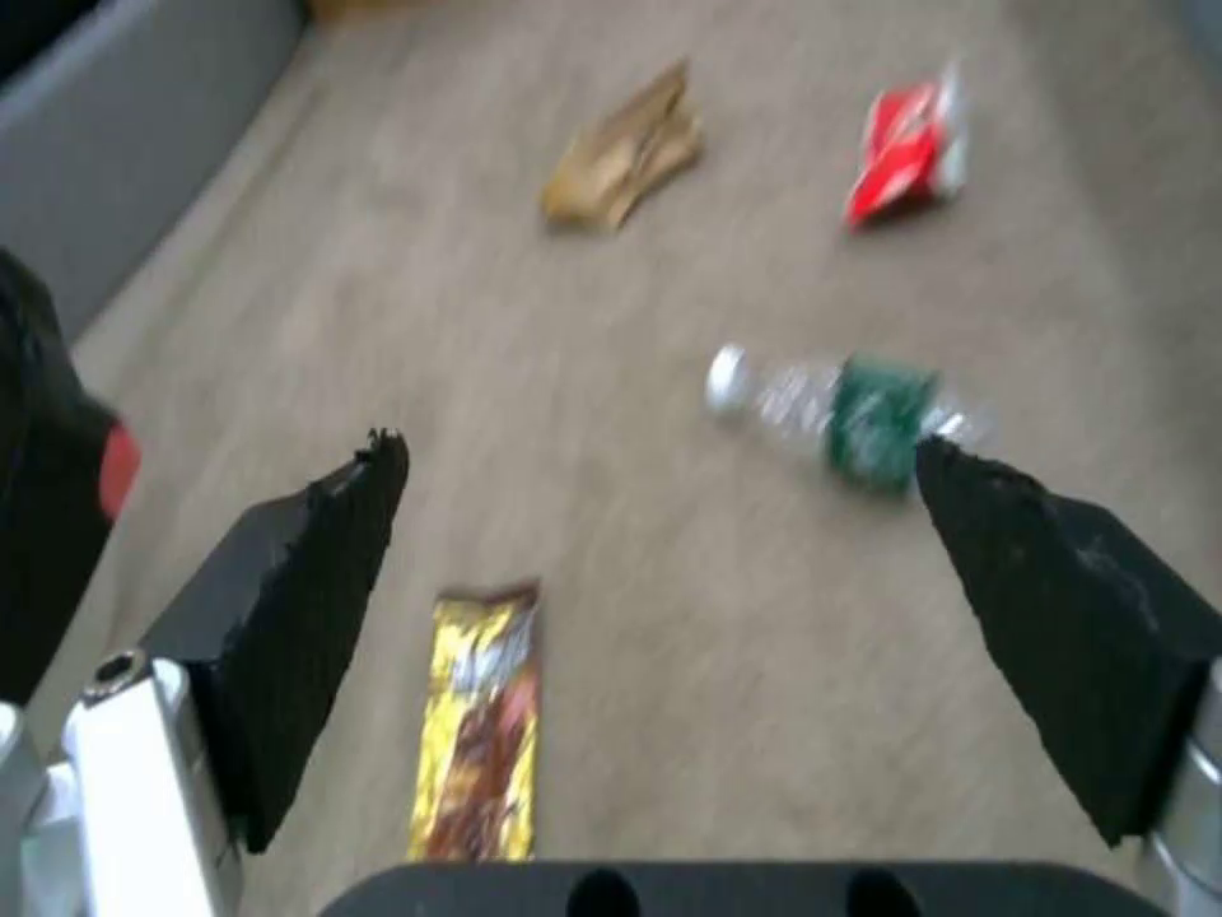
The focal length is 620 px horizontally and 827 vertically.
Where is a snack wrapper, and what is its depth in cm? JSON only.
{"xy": [481, 727], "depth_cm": 38.0}
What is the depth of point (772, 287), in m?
0.526
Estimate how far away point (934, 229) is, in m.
0.517
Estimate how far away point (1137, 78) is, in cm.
55.2
